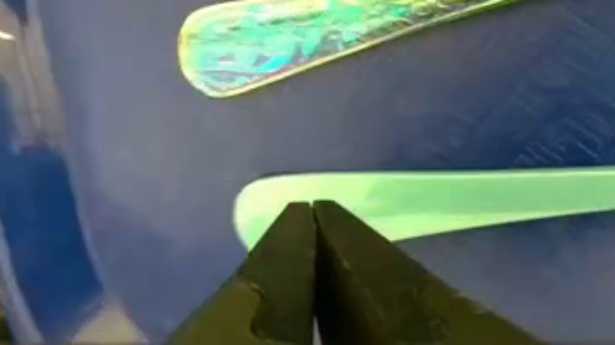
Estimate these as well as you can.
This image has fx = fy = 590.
Report the depth value at point (x=510, y=62).

10.5 cm

camera distance: point (x=599, y=167) less than point (x=58, y=167)?

yes

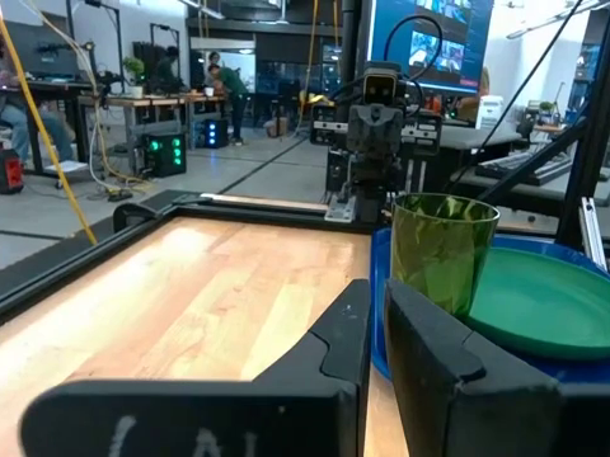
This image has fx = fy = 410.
Report the depth value at point (x=132, y=175).

447.2 cm

camera distance: point (x=140, y=292) less than point (x=22, y=164)?

yes

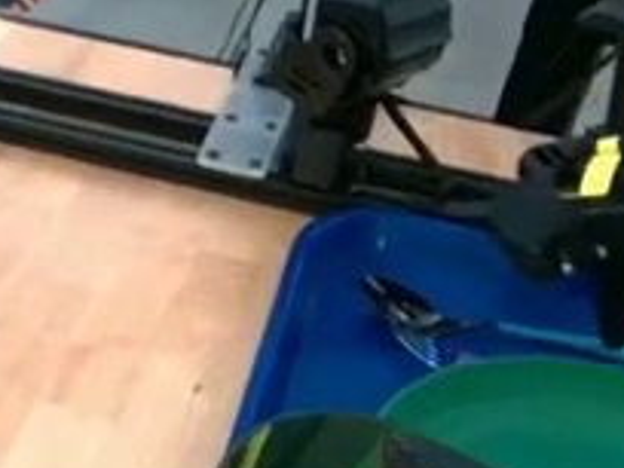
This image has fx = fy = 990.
Report the depth value at point (x=515, y=74).

102.4 cm

camera distance: point (x=90, y=402) less than point (x=59, y=22)?

yes

